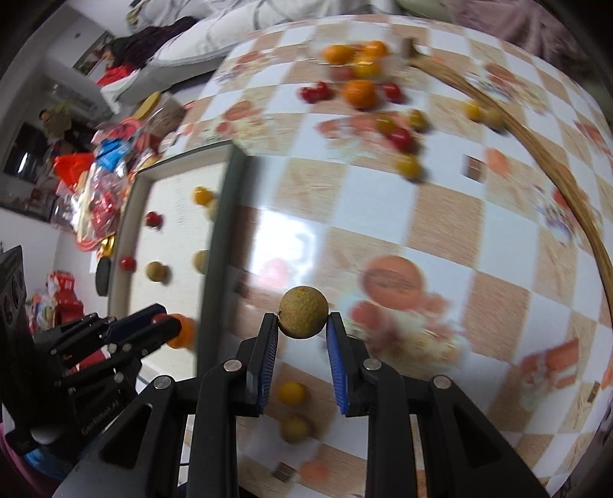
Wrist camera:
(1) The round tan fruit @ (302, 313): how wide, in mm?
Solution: 26 millimeters
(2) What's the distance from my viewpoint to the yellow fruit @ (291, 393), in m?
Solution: 0.175 meters
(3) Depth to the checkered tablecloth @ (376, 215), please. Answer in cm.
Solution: 19.1 centimeters
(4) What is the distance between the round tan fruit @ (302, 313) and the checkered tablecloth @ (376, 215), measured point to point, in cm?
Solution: 11.9 centimeters
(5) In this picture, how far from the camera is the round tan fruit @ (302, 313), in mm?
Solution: 114 millimeters
